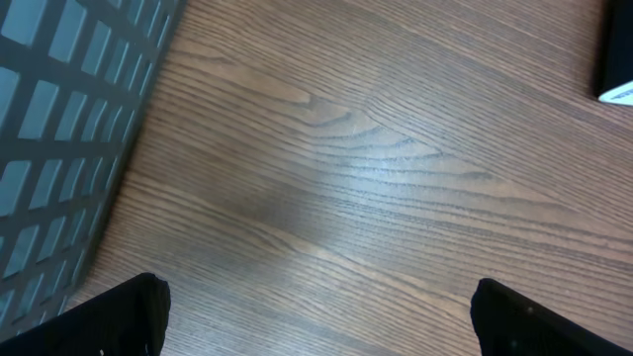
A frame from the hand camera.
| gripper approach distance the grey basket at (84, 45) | 91 mm |
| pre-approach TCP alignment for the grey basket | 109 mm left; 63 mm up |
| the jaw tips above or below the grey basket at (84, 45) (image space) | below |
